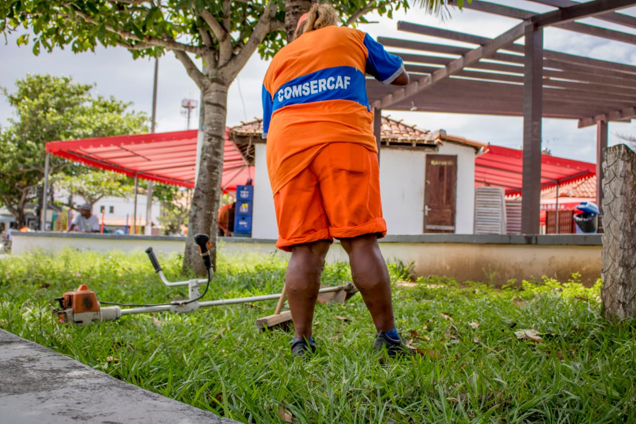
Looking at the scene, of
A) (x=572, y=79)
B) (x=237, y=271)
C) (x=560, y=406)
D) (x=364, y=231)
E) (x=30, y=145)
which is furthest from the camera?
(x=30, y=145)

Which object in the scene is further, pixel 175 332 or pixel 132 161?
pixel 132 161

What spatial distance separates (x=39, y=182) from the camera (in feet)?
85.2

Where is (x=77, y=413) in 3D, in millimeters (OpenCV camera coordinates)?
(-522, 437, 1054)

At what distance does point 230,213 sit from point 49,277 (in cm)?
777

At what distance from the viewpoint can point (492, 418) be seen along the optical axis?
139 centimetres

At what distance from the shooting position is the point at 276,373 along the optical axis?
1733 mm

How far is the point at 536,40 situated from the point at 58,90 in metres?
27.0

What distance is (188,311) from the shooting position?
3.19m

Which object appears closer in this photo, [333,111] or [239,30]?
[333,111]

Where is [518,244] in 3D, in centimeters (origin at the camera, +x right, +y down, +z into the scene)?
(210, 34, 509)

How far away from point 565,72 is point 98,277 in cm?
706

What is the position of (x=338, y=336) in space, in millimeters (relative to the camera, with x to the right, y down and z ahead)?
(109, 673, 2631)

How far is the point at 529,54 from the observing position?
5.84m

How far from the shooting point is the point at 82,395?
118 cm

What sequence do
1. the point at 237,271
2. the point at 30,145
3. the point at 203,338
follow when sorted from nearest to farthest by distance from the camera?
the point at 203,338 < the point at 237,271 < the point at 30,145

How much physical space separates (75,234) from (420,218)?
8.60 metres

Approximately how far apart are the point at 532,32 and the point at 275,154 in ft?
16.1

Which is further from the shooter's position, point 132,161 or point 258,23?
point 132,161

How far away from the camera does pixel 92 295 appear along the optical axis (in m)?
2.82

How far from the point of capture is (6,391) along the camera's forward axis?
3.92 feet

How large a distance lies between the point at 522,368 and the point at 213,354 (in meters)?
1.25

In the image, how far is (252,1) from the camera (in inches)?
240
